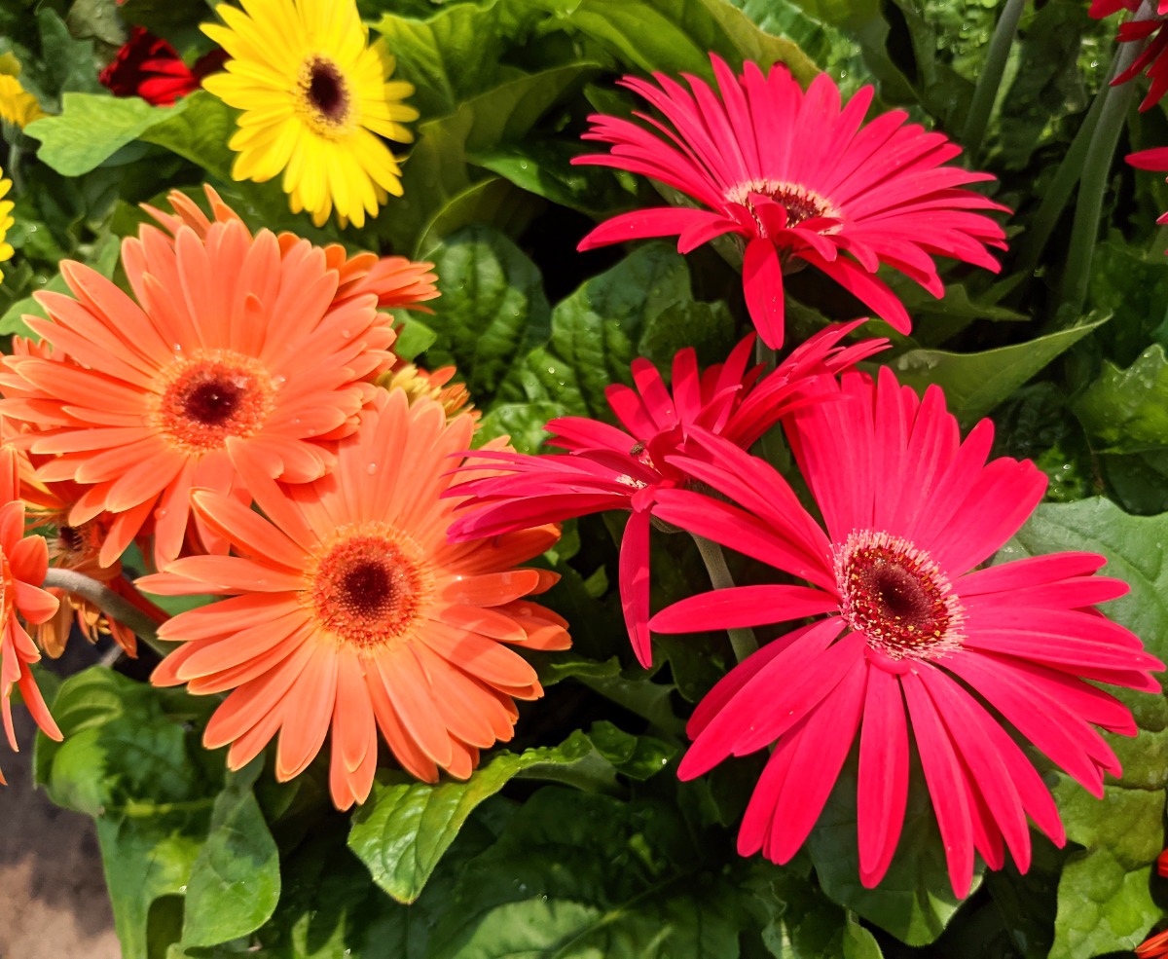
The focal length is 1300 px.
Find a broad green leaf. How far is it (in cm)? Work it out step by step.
Position in the image: (448, 804)
Opposite edges: (354, 851), (658, 746)
Apparent size = sqrt((658 - 354)**2 + (851 - 746)**2) = 322 px
Physical size ~ 7.1 cm
Depth = focal length * physical size / apparent size = 1300 * 7.1 / 322 = 28.7 cm
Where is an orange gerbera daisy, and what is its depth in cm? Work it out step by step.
Position in the image: (363, 611)
Opposite edges: (160, 684), (553, 527)
Apparent size = sqrt((553 - 160)**2 + (684 - 527)**2) = 423 px
Physical size ~ 9.1 cm
Depth = focal length * physical size / apparent size = 1300 * 9.1 / 423 = 28.0 cm
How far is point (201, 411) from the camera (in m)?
0.286
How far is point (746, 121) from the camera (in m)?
0.313
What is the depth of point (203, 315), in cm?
29.3
